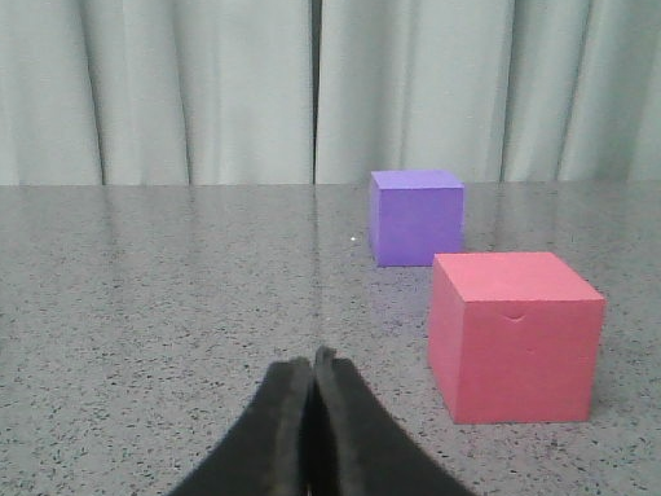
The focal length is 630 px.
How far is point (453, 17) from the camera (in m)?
0.664
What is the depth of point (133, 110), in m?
0.684
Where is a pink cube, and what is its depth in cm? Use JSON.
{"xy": [514, 316], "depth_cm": 26.7}
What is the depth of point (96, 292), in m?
0.433
